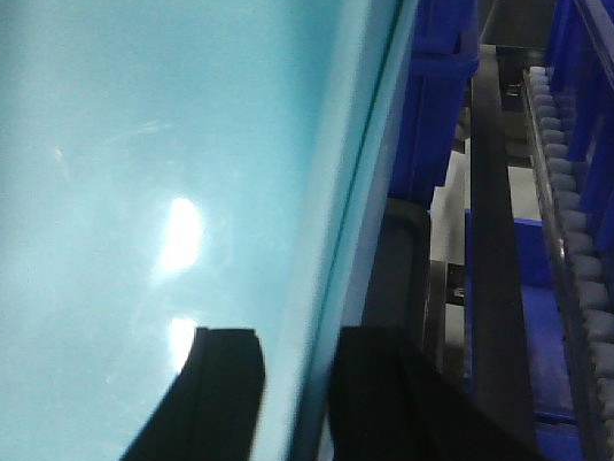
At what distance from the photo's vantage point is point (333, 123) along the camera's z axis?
4.59 inches

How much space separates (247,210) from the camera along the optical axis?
204mm

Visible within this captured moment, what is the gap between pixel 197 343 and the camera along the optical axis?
0.102 metres

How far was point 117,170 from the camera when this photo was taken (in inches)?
8.17

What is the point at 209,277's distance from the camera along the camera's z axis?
20.4 cm

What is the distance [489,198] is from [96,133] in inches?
17.44

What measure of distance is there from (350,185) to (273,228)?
0.084 m

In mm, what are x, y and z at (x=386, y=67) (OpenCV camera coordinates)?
(19, -39, 134)

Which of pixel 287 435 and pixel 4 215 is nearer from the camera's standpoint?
pixel 287 435

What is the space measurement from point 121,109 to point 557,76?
28.03 inches

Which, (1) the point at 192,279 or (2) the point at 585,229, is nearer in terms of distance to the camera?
(1) the point at 192,279

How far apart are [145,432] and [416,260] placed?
450mm

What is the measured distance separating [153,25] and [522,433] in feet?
1.103

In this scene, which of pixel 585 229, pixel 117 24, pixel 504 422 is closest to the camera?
pixel 117 24

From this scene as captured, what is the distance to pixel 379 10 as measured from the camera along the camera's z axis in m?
0.126

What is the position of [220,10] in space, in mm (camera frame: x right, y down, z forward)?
(-31, -79, 201)

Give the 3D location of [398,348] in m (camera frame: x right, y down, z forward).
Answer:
(0.016, 0.021, 0.102)

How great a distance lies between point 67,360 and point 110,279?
3.3 cm

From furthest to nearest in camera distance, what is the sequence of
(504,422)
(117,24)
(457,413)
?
(504,422) → (117,24) → (457,413)

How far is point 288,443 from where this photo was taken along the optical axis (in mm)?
103

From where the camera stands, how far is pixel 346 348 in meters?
0.104

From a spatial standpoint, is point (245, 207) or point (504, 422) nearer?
point (245, 207)

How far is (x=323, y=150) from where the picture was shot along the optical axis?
0.386ft
